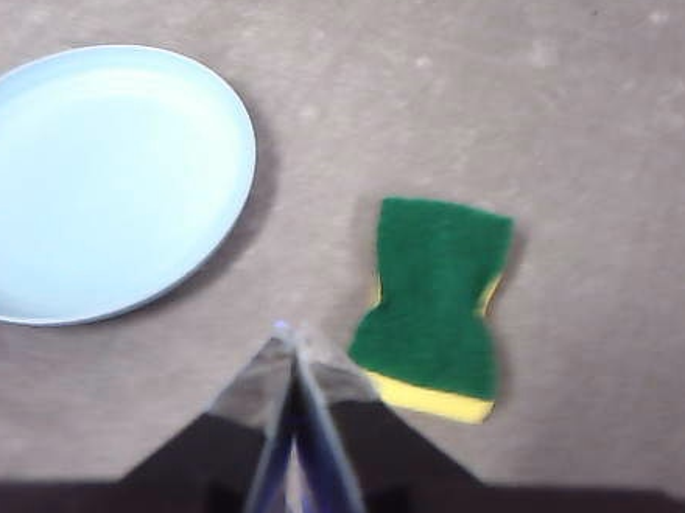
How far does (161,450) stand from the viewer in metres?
0.088

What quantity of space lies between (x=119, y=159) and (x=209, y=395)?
160 millimetres

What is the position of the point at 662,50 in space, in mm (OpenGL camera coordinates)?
(205, 133, -460)

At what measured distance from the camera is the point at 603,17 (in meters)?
0.477

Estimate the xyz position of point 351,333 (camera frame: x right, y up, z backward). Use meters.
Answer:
(0.004, -0.039, -0.364)

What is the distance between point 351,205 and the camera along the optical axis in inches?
15.92

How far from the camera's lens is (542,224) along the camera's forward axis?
395mm

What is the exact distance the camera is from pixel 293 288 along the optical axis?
37.8cm

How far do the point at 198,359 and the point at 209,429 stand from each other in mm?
273

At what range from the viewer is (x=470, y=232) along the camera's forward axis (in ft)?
1.155

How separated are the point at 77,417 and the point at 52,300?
0.063m

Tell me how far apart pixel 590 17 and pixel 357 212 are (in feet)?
0.727

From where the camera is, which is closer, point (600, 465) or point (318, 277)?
point (600, 465)

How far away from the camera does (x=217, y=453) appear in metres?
0.086

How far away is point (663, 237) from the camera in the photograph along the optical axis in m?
0.389

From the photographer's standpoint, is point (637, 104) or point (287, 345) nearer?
point (287, 345)

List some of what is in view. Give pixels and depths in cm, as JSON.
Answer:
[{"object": "plate", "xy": [80, 181], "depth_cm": 40.7}, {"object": "cloth", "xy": [435, 303], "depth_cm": 33.3}]

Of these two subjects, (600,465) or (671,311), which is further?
(671,311)
